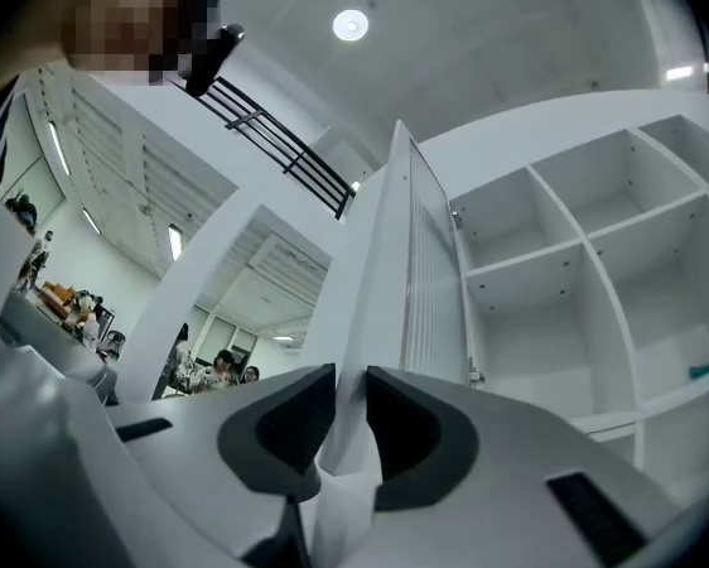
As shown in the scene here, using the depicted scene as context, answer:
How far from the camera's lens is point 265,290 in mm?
3016

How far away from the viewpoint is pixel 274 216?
4.673 ft

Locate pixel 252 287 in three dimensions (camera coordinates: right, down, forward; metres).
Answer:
(-1.690, 0.059, 2.940)

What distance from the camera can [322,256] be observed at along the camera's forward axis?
5.728 ft

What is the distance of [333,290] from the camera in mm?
1402

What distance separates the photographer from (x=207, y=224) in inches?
39.25

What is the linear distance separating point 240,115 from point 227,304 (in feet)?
12.73

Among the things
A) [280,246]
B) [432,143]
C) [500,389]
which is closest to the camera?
[500,389]

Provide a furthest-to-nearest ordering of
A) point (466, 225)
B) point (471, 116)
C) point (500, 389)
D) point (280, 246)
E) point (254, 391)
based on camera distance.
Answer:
point (471, 116), point (280, 246), point (466, 225), point (500, 389), point (254, 391)

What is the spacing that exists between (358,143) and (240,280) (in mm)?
3231

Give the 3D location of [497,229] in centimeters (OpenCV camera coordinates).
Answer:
(51.3, -19.3, 57.5)

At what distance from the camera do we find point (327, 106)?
8.538 ft

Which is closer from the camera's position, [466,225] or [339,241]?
[466,225]

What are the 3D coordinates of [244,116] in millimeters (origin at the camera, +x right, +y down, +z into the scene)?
(-1213, -1841, 1489)

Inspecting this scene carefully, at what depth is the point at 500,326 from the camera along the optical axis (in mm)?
468

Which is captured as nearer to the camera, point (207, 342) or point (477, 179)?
point (477, 179)

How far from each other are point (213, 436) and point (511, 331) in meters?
0.63

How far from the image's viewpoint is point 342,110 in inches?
108.05

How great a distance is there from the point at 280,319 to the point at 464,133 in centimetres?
451.7

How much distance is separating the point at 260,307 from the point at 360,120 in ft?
13.98

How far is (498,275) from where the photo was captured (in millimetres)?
353

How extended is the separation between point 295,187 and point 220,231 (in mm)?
840

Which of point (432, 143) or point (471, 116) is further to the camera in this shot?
point (471, 116)
